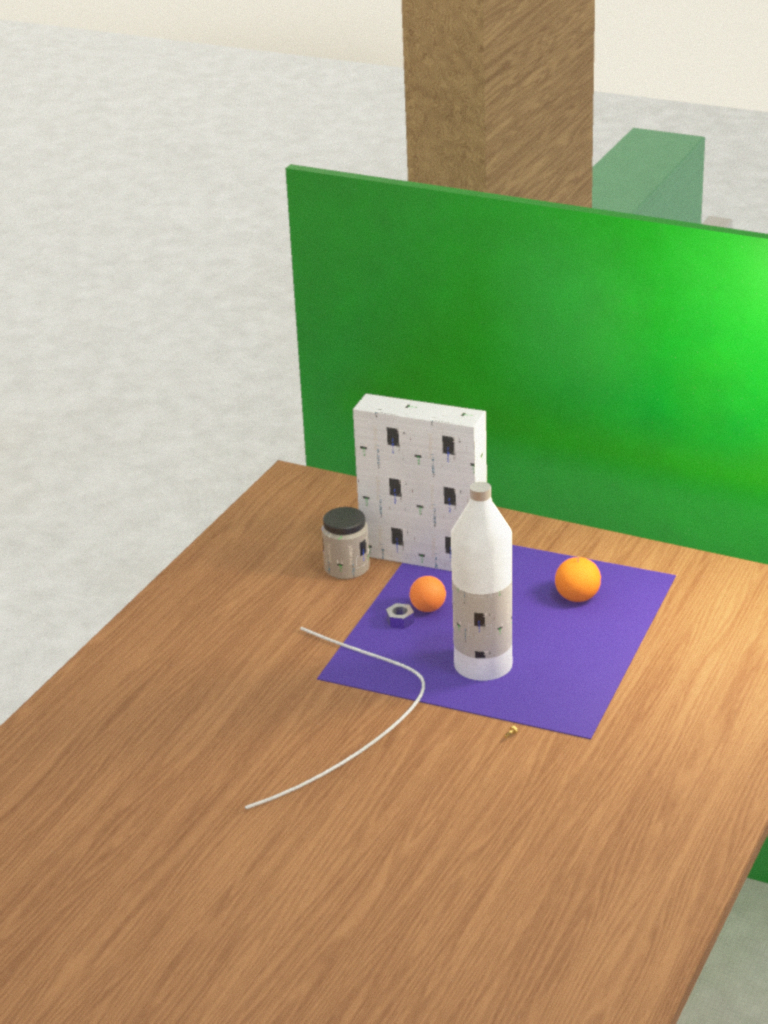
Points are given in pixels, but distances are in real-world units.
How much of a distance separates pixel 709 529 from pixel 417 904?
1069 millimetres

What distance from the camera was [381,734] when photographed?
2.828 meters

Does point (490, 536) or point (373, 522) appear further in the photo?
point (373, 522)

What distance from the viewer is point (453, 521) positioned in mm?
3144

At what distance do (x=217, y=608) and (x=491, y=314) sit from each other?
69.0cm

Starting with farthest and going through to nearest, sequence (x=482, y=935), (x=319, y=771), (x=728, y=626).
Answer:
1. (x=728, y=626)
2. (x=319, y=771)
3. (x=482, y=935)

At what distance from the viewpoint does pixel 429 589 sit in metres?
3.063

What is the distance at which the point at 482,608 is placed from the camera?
2.870m

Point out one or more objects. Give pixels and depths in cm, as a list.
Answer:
- jar [345,543]: 315.0 cm
- ball [427,594]: 306.2 cm

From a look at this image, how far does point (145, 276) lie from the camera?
20.138ft

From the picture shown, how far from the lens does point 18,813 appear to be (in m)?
2.720

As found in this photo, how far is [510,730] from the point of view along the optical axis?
2.822 m

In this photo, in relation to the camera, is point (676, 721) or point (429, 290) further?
point (429, 290)

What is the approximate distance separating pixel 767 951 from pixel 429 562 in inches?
38.82

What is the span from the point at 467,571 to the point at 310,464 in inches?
34.70

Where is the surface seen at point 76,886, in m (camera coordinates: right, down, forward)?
(-0.406, 0.494, 2.587)

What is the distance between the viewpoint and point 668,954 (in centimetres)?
243.7

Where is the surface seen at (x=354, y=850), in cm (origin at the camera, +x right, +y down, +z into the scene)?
(-3.9, 45.3, 262.6)
